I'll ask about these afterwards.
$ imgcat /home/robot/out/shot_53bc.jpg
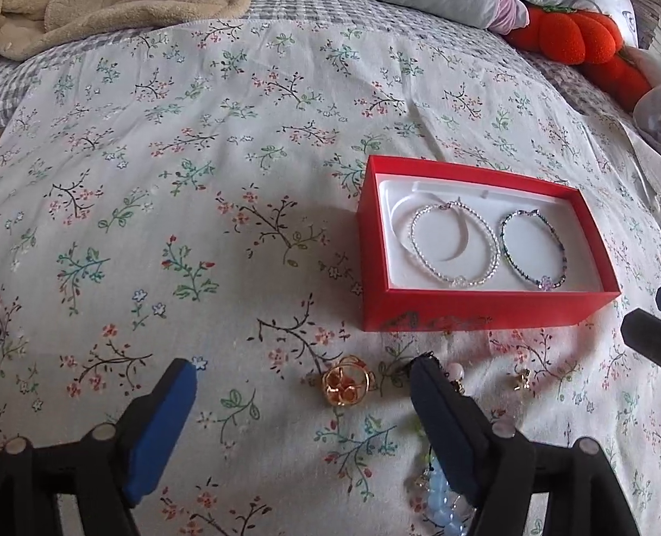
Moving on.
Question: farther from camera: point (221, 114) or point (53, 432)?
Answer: point (221, 114)

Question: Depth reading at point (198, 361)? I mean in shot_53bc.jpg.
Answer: 0.166 m

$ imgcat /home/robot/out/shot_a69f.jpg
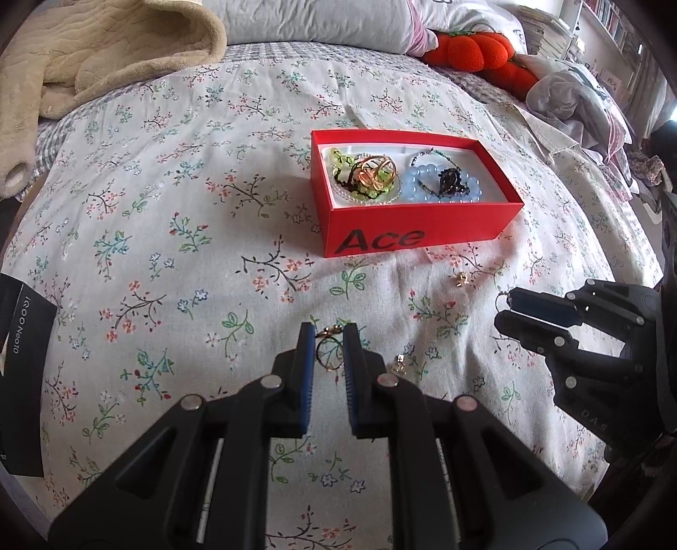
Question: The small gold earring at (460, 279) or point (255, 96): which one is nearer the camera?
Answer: the small gold earring at (460, 279)

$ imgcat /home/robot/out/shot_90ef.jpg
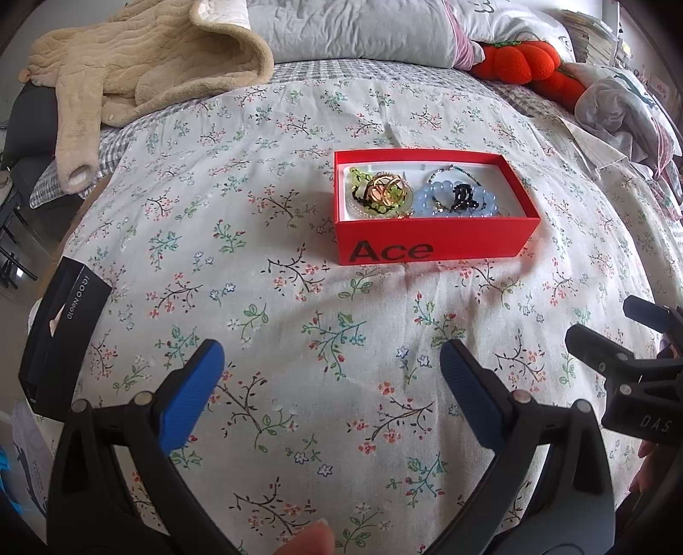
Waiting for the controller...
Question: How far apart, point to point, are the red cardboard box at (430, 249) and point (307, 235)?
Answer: 0.111 m

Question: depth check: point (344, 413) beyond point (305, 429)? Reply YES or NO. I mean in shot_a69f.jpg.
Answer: YES

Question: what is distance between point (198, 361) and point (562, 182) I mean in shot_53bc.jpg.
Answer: 0.388 m

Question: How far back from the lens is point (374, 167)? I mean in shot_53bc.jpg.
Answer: 0.189 m

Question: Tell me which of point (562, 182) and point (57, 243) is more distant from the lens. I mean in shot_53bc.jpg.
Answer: point (562, 182)

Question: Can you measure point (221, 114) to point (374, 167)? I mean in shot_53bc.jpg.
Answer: 0.192 m

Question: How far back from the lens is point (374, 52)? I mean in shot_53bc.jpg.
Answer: 0.339 m

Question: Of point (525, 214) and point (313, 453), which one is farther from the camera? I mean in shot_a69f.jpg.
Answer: point (525, 214)

